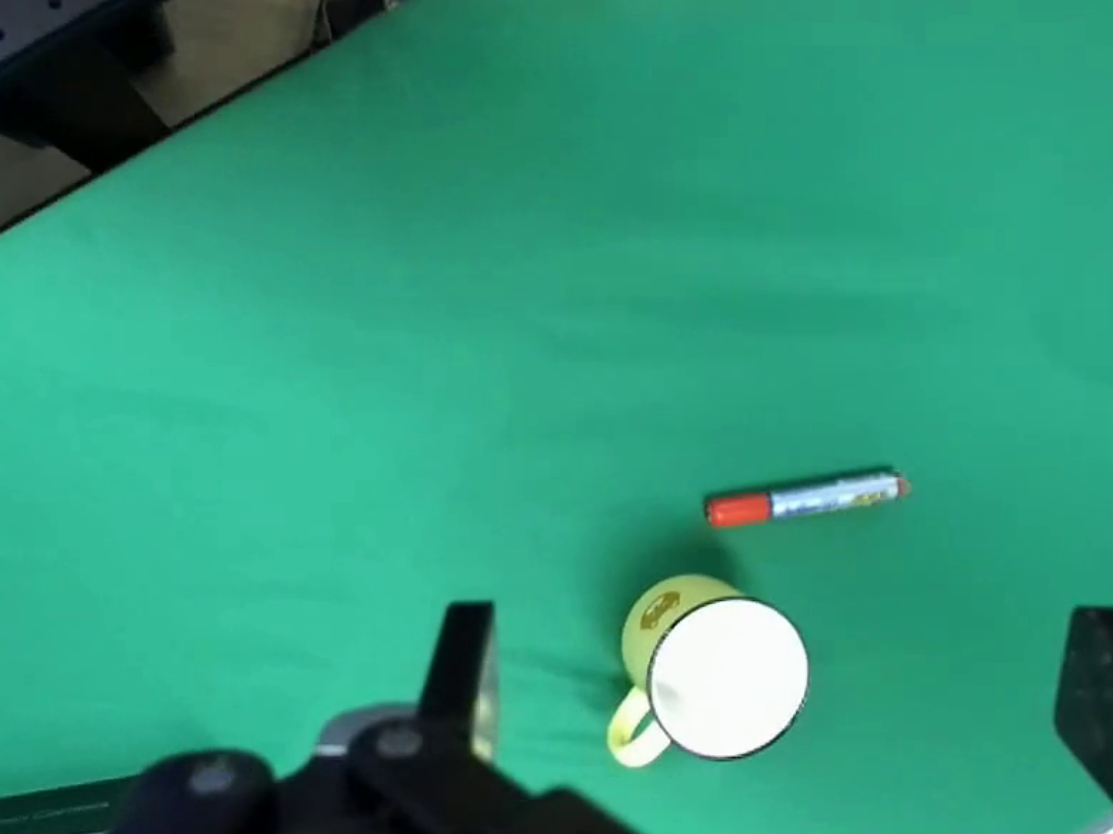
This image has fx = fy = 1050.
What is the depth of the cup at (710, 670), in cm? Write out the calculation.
Actual size ~ 10.3 cm
Edge pixels: (627, 670), (806, 670)
Size in pixels = 806 - 627 = 179 px
Depth = focal length * actual size / size in pixels = 1050 * 10.3 / 179 = 60.4 cm
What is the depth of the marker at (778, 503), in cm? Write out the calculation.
Actual size ~ 13.2 cm
Edge pixels: (706, 516), (906, 481)
Size in pixels = sqrt((906 - 706)**2 + (516 - 481)**2) = 203 px
Depth = focal length * actual size / size in pixels = 1050 * 13.2 / 203 = 68.3 cm
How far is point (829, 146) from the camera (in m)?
0.63
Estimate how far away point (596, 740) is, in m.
0.67
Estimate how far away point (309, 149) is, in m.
0.57
